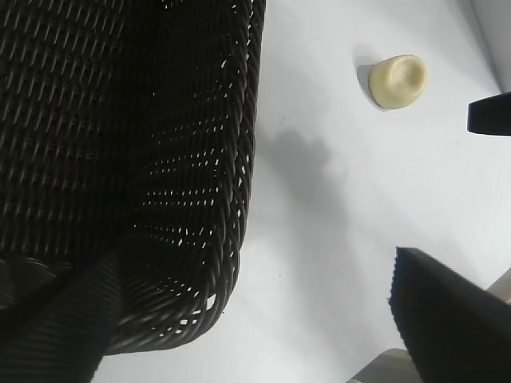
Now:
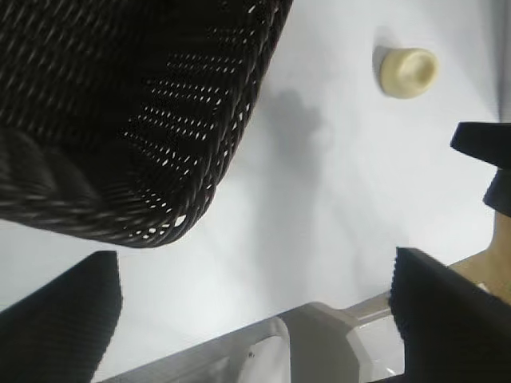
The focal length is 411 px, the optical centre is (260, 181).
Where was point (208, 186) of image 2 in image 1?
[231, 253]
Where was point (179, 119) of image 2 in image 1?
[182, 193]
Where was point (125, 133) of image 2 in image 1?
[134, 225]
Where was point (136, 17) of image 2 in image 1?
[115, 109]
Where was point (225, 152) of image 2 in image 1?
[238, 212]
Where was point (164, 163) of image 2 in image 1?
[179, 243]
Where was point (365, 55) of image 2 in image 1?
[349, 77]
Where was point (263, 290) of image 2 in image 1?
[325, 349]
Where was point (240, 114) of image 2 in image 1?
[242, 167]
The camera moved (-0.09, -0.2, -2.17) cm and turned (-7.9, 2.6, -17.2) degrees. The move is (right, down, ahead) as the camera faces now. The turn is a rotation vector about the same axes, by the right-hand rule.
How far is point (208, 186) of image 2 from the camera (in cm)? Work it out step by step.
Match in image 1: (231, 253)
Lens distortion: small
Corrected for the turn = (231, 253) rotated by (7.9, -2.6, 17.2) degrees = (201, 182)
Disparity in x = 201 - 208 = -7 px, too small to triangulate
Depth ≈ 23.9 cm
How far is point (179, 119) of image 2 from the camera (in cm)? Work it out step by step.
Match in image 1: (182, 193)
Lens distortion: small
Corrected for the turn = (182, 193) rotated by (7.9, -2.6, 17.2) degrees = (170, 110)
Disparity in x = 170 - 179 = -9 px, too small to triangulate
Depth ≈ 27.1 cm
